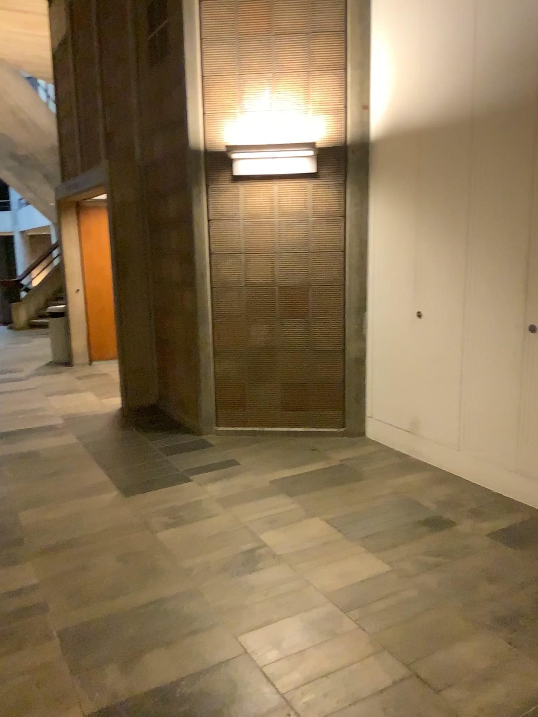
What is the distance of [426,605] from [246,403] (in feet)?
8.23

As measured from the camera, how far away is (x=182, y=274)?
4652 mm

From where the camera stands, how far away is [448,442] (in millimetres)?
3885

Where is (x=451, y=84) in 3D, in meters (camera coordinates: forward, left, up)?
(3.54, -1.09, 1.59)

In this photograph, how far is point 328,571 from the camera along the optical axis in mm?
2756

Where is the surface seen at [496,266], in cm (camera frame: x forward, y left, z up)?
(340, -130, 48)

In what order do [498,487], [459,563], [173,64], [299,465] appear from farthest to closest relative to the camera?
[173,64] > [299,465] > [498,487] > [459,563]

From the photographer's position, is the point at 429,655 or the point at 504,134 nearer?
the point at 429,655

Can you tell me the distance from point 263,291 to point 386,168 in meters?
1.26

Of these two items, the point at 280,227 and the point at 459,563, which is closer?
the point at 459,563

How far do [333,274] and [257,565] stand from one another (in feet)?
7.84

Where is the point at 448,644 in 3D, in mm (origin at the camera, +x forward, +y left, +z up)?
(2234, -678, -1104)

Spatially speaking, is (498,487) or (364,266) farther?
(364,266)

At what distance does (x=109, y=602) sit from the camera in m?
2.55

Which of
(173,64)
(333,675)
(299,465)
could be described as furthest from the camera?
(173,64)

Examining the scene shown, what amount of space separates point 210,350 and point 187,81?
1.98m

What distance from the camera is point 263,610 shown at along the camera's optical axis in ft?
8.09

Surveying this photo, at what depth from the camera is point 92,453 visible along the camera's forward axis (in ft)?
14.4

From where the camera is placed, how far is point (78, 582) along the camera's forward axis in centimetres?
270

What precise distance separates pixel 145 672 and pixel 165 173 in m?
3.66

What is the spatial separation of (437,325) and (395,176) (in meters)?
1.07

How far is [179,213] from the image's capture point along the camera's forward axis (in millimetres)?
4543

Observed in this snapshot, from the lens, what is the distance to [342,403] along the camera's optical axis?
4.69 metres
